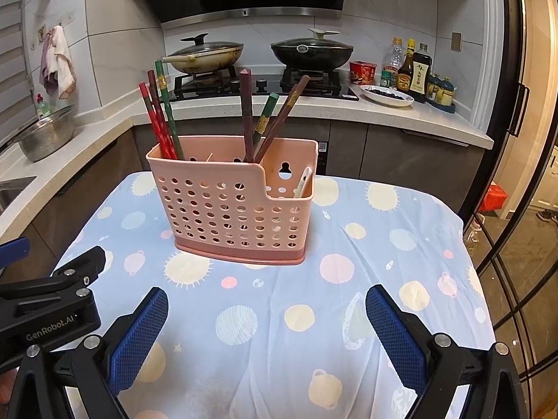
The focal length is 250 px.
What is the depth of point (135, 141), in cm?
78.5
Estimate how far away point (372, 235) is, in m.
0.351
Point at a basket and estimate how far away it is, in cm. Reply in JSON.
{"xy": [222, 211], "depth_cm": 26.9}
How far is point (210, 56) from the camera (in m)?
0.746
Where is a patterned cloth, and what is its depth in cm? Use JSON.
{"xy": [266, 365], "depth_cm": 21.9}
